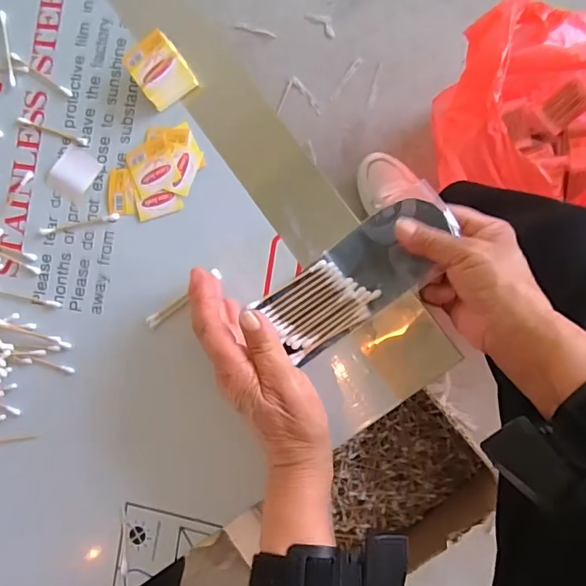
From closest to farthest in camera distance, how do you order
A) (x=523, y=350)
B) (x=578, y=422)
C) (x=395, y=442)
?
(x=578, y=422)
(x=523, y=350)
(x=395, y=442)

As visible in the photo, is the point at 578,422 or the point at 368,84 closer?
the point at 578,422

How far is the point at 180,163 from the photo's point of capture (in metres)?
0.41

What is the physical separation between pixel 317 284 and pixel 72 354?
0.22 m

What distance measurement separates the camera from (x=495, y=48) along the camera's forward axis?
0.56 m

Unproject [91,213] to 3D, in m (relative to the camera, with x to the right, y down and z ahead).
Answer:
(-0.174, -0.069, 0.427)

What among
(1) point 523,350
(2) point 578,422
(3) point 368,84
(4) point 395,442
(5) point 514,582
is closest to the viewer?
(2) point 578,422

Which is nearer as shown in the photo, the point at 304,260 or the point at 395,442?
the point at 304,260

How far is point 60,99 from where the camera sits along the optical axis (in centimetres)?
43.5

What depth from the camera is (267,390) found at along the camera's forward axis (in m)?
0.31

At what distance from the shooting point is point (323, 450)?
0.32 meters

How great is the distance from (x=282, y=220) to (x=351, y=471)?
51.0 cm

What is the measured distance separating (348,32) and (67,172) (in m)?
0.64

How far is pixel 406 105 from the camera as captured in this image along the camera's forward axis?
0.85 meters

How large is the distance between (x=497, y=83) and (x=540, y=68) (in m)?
0.11

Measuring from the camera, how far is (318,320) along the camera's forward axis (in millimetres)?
382

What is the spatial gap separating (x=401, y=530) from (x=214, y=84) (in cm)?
66.9

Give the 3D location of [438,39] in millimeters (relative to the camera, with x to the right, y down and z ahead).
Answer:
(251, -437, 852)

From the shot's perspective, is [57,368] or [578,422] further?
[57,368]

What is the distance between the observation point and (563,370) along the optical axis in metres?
0.29

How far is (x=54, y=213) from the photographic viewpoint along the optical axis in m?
0.43

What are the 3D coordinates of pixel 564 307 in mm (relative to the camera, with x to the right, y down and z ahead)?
(177, 10, 322)

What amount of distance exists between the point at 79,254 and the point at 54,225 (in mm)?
34
